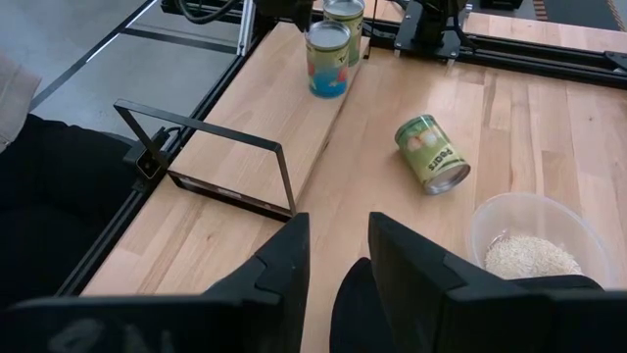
Operator: If I draw an arrow from the gripper to the green-labelled can near column 441, row 167, does it point right or left?
Robot: Right.
Operator: If a visual-servo error is the silver-topped can near column 327, row 37's pixel position minus the green-labelled can near column 441, row 167's, does the x part of that error point left or right?
Robot: Left.
